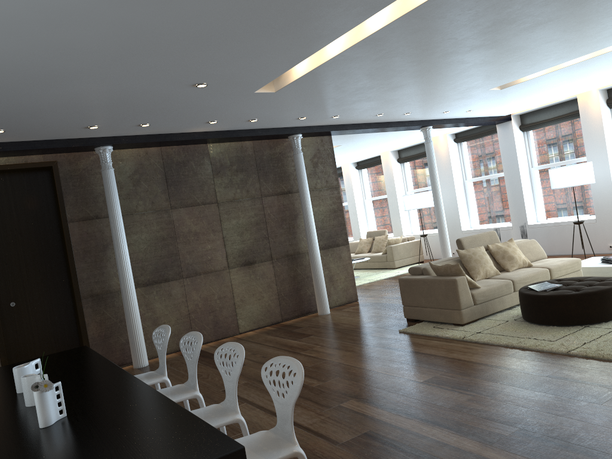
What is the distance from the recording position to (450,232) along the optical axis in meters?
13.0

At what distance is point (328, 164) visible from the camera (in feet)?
29.7

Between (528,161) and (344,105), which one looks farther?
(528,161)

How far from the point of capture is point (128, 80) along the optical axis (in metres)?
4.64

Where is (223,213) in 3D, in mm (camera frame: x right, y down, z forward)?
(-1245, -238, 7970)

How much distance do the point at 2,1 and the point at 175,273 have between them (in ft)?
16.4

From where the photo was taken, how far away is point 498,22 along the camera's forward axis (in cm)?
471

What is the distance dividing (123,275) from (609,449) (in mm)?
5652

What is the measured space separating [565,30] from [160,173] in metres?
5.29

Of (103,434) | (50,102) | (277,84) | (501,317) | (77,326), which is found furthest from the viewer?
(77,326)

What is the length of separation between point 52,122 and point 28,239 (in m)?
1.93

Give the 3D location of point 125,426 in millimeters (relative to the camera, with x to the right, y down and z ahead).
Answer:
(-843, 922, 2480)

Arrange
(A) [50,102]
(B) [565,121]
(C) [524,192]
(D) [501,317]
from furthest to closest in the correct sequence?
(C) [524,192] → (B) [565,121] → (D) [501,317] → (A) [50,102]

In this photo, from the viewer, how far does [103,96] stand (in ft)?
16.3

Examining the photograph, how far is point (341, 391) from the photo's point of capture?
4683 mm

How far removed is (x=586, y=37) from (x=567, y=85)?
3094mm

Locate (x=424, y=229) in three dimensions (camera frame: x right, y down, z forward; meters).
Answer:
(3.16, 0.01, 14.18)

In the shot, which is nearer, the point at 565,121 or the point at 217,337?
the point at 217,337

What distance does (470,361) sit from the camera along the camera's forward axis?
16.1ft

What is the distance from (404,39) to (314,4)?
140cm

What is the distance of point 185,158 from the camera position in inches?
304

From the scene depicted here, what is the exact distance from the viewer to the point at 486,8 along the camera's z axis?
14.1 feet

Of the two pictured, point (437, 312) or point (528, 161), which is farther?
point (528, 161)
